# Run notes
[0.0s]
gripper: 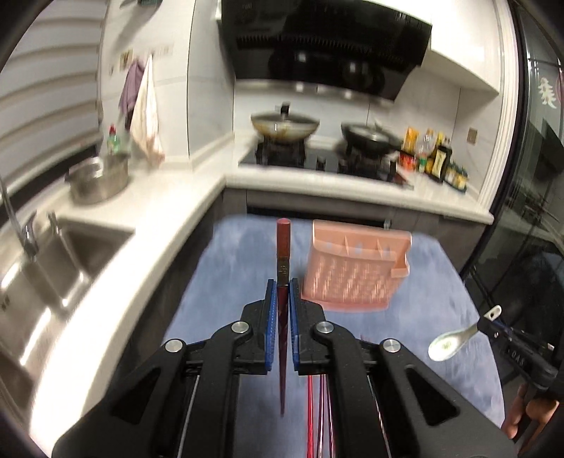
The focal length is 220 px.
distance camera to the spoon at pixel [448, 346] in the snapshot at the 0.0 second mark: 11.8 inches.
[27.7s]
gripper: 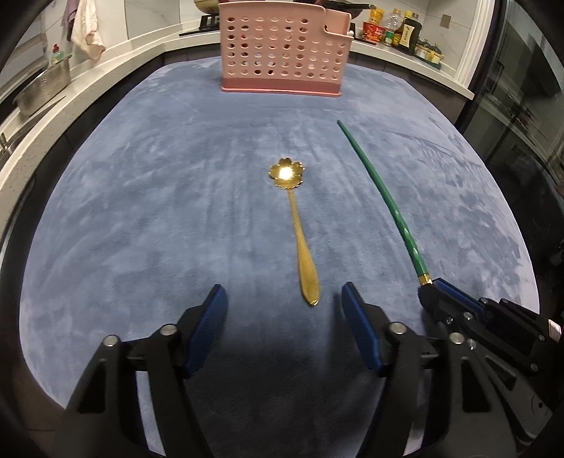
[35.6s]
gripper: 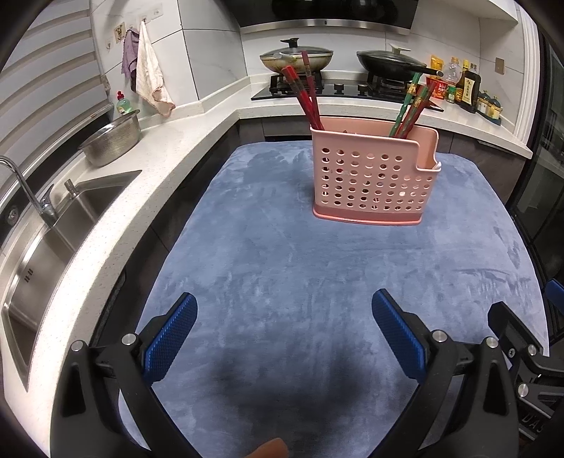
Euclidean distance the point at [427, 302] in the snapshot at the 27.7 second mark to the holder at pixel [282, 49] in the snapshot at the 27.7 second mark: 12.9 inches.
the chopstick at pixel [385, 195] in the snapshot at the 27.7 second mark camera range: 7.2 inches.
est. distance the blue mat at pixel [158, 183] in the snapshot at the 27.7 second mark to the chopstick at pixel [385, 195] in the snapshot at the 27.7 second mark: 8.2 inches.
